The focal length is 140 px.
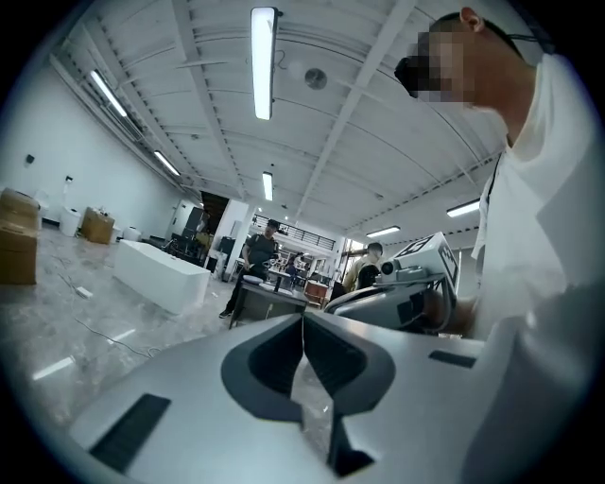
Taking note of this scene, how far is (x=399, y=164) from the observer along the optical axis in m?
1.724

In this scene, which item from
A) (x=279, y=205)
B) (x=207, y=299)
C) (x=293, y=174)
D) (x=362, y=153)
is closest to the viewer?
(x=362, y=153)

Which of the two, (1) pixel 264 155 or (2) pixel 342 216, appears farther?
(2) pixel 342 216

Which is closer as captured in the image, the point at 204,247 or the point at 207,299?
the point at 207,299

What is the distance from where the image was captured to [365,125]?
4.453 ft

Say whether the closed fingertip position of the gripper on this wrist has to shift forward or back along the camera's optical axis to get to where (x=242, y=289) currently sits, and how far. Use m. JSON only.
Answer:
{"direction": "forward", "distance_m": 1.533}

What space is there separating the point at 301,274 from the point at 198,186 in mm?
4767

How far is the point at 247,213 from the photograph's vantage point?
444.3cm

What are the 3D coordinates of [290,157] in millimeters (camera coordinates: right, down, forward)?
(-184, -1575, 2375)

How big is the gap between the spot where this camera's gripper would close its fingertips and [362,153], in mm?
2378

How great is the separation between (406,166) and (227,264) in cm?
499.5

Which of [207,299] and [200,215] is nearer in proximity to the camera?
[207,299]

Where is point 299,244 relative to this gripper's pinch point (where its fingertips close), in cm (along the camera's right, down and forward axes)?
(-6.0, -0.2, 466.2)

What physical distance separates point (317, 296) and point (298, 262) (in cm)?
132.5

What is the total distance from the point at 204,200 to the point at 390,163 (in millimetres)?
5540

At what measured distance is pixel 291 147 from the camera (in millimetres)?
2147

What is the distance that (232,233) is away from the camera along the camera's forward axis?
4521mm

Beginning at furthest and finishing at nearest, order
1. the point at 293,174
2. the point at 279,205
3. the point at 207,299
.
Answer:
the point at 279,205, the point at 293,174, the point at 207,299

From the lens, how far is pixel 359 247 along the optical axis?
14.950ft

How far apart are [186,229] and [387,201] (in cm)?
596.9

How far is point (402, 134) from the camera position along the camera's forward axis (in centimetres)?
126.2

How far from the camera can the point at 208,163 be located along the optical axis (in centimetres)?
308.6

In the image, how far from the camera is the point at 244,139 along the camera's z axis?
2142 mm

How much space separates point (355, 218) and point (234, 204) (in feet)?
13.106

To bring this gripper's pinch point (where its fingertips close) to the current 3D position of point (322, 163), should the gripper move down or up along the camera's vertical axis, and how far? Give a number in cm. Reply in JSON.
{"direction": "up", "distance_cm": 132.6}

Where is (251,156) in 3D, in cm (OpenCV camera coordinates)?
(-101.0, -179.6, 259.3)

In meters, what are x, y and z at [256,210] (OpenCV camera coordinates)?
(-1.508, -1.117, 4.675)
